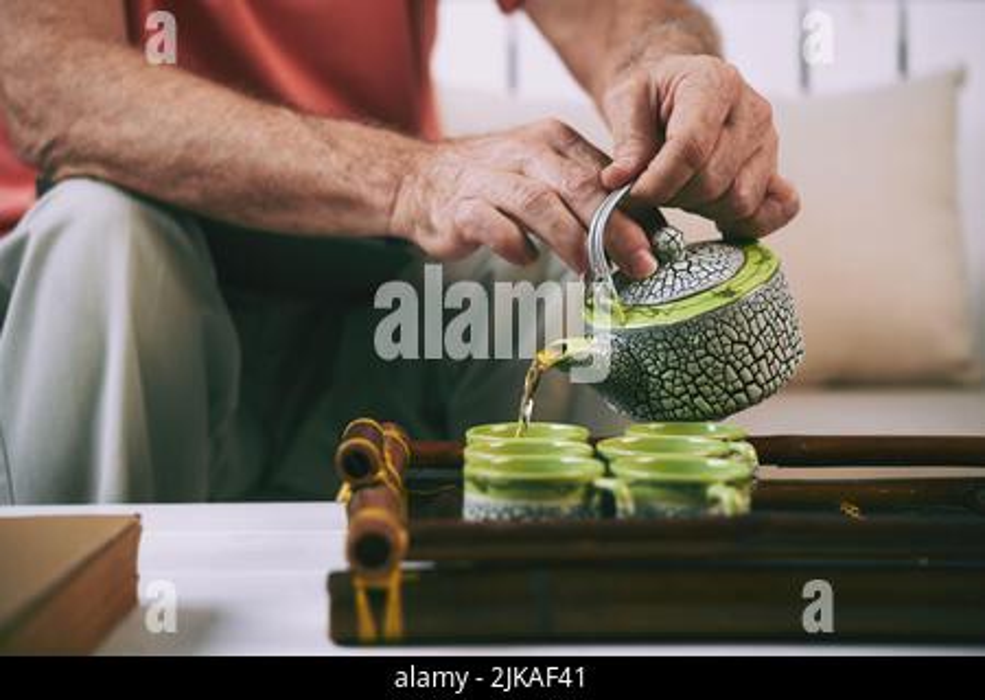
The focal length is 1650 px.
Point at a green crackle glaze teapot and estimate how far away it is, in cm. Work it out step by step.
Location: (684, 329)
Edges: (550, 344), (800, 331)
Size in pixels = √((800 − 550)² + (344 − 331)²) = 250 px
Physical size ≈ 15.9 cm
Depth = focal length × physical size ÷ size in pixels = 1650 × 15.9 ÷ 250 = 104.9 cm
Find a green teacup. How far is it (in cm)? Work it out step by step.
Location: (679, 486)
Edges: (596, 486), (751, 486)
Size in pixels = 751 − 596 = 155 px
Physical size ≈ 8.4 cm
Depth = focal length × physical size ÷ size in pixels = 1650 × 8.4 ÷ 155 = 89.4 cm
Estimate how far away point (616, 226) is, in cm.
108.0
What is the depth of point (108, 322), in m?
1.240
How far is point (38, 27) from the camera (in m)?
1.356
